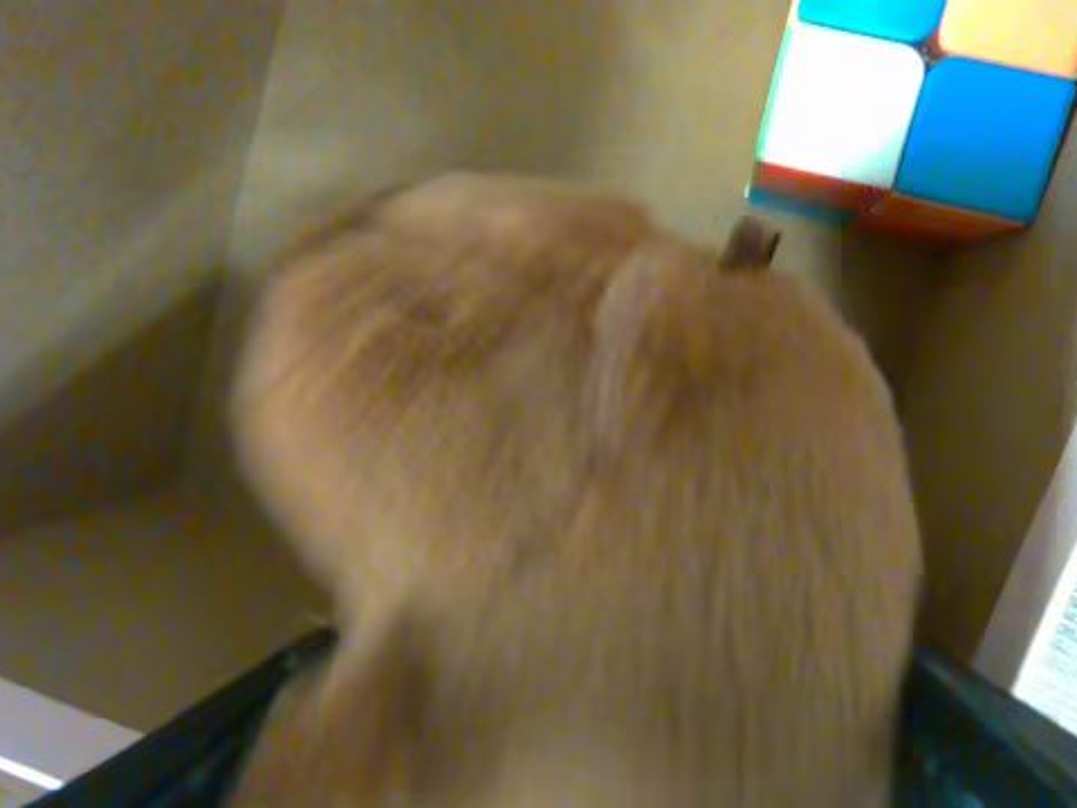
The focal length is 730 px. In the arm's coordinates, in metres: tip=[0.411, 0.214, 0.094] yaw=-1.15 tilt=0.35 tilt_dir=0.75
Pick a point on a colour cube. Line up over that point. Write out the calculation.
Colour cube: pixel (923, 88)
Where the gripper would land: (618, 668)
Error right in the image ≈ 0.048 m
Error up in the image ≈ 0.086 m
Image right, in the arm's axes = (cos(yaw), sin(yaw)) = (cos(-1.15), sin(-1.15)) = (0.408, -0.913)
Image up, in the arm's axes = (-sin(yaw), cos(yaw)) = (0.913, 0.408)
Move = error right · image right + error up · image up = 0.048 · (0.408, -0.913) + 0.086 · (0.913, 0.408) = (0.098, -0.009) m
Target = tip + move = (0.411, 0.214) + (0.098, -0.009) = (0.509, 0.205) m
Distance to move = √(0.098² + (-0.009)²) = 0.098 m
Lined up before the move (within 0.02 m)? 0.098 ≥ 0.02, so no
